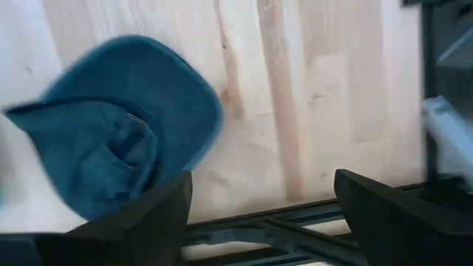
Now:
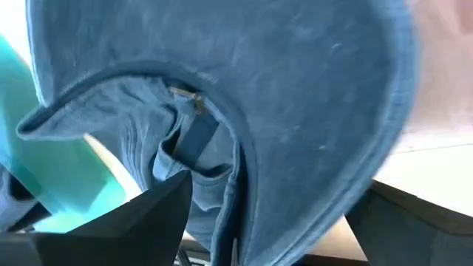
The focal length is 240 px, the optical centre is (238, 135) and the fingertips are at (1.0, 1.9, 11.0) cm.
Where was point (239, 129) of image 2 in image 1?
[160, 139]
